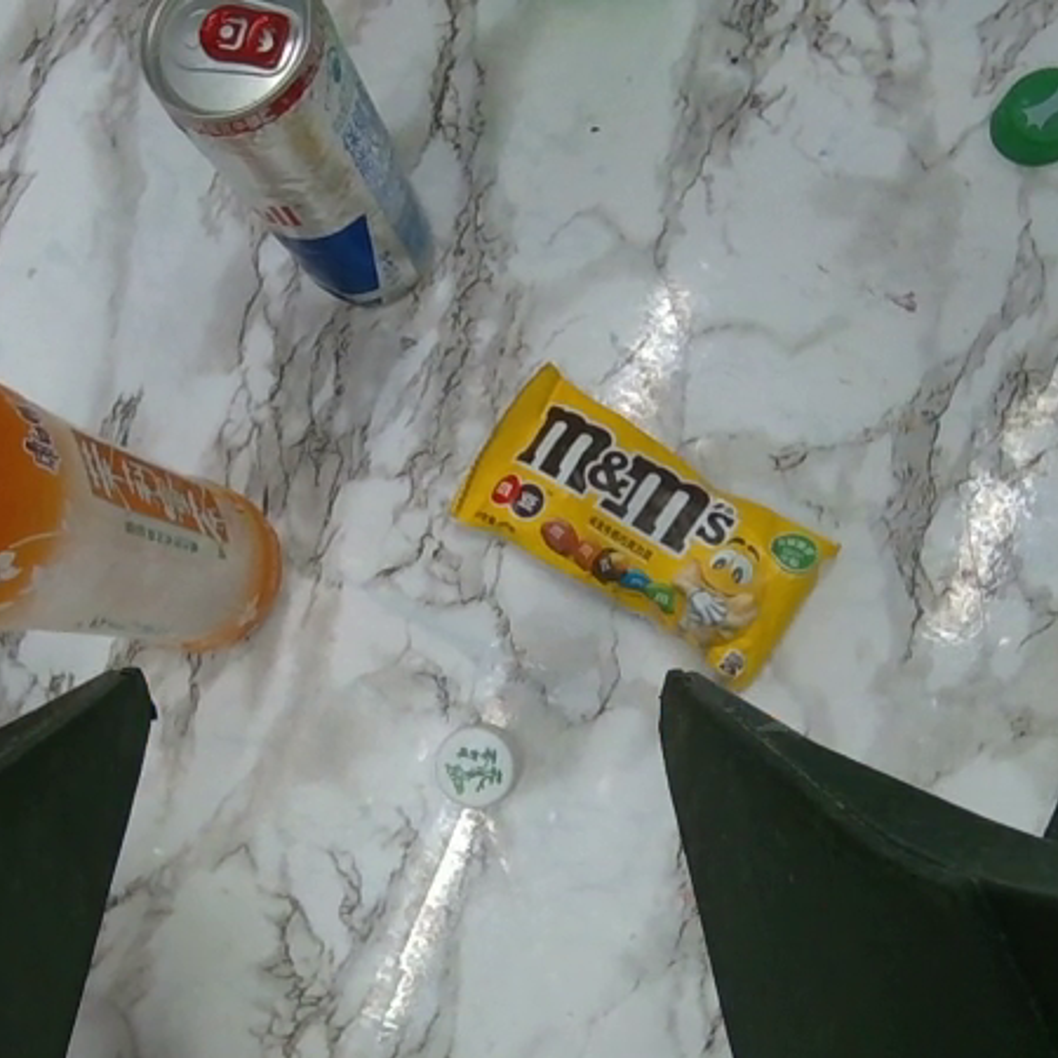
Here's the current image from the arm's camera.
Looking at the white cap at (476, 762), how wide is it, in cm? Maybe 3.0 centimetres.
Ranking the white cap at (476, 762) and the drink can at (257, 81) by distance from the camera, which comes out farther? The white cap is deeper.
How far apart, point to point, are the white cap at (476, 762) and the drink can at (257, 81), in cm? About 23.3 centimetres.
